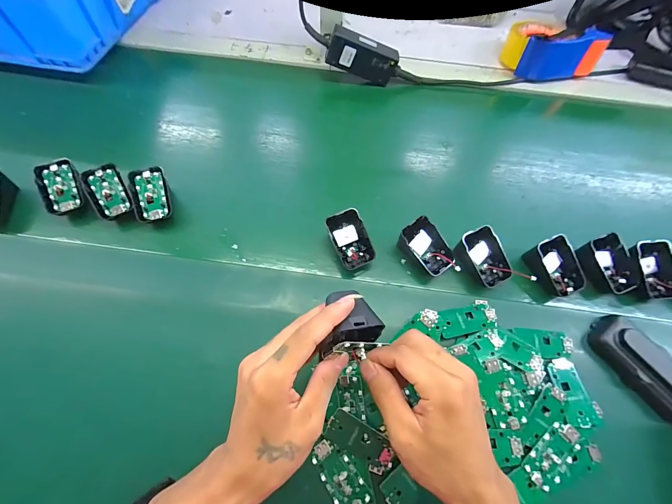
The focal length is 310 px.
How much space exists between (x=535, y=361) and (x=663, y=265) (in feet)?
0.743

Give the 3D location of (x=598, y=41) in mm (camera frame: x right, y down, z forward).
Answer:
(435, -350, 515)

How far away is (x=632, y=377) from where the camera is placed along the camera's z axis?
329 mm

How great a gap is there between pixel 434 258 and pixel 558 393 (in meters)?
0.184

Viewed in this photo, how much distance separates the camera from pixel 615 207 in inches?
18.06

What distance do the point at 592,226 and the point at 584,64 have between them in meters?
0.302

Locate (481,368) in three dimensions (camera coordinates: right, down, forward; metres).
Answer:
(0.148, 0.119, 0.317)

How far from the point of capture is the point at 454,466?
20.5 cm

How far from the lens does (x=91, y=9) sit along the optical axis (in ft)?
1.689

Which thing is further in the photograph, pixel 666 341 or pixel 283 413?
pixel 666 341

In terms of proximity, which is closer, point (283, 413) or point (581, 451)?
point (283, 413)

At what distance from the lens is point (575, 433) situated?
30.1cm

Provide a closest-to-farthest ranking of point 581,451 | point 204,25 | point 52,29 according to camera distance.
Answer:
1. point 581,451
2. point 52,29
3. point 204,25

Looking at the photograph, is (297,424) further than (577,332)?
No

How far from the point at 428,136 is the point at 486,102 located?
5.30 inches

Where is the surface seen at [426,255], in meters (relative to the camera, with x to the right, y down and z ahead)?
(0.112, 0.004, 0.384)

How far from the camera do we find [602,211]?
0.464 metres

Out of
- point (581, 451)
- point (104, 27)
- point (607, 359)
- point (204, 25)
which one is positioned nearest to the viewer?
point (581, 451)

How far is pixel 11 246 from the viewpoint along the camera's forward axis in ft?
1.270

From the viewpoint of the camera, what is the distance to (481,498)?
20.4 centimetres

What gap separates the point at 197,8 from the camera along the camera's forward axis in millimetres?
658

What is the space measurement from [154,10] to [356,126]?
48.0cm

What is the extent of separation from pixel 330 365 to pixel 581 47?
662mm
